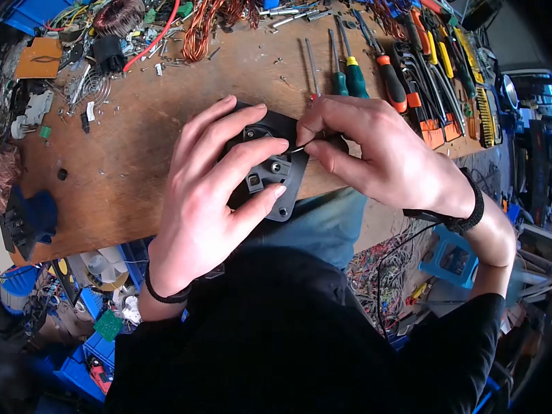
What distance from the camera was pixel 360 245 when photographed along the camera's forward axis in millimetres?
1170

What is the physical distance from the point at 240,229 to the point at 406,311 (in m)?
1.71

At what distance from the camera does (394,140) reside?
133 millimetres

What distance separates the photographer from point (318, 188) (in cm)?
31.1

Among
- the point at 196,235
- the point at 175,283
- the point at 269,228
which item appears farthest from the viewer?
the point at 269,228

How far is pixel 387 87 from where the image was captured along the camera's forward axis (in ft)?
0.93

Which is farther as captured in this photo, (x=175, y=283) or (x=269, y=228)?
(x=269, y=228)

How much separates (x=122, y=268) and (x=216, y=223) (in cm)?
73.5

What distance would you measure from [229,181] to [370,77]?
319mm

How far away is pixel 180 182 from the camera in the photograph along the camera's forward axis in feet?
0.50

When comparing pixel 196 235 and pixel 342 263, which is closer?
pixel 196 235

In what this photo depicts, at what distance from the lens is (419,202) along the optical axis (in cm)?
15.0

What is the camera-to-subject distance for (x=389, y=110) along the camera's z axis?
0.14 metres

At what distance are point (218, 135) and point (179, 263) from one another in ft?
0.38

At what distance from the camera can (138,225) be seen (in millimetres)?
272

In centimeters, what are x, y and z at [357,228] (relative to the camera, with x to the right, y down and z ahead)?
(22.0, 5.9, 54.1)

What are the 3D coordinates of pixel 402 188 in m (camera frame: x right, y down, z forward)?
(0.101, -0.014, 0.146)

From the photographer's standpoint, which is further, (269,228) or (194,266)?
(269,228)

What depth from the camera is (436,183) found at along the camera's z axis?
0.464 ft

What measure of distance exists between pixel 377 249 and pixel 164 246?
1280 mm

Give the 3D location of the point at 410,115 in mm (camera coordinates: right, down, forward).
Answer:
(250, -163, 301)

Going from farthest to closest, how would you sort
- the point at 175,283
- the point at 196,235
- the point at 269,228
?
the point at 269,228 → the point at 175,283 → the point at 196,235

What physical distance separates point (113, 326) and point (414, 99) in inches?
54.50
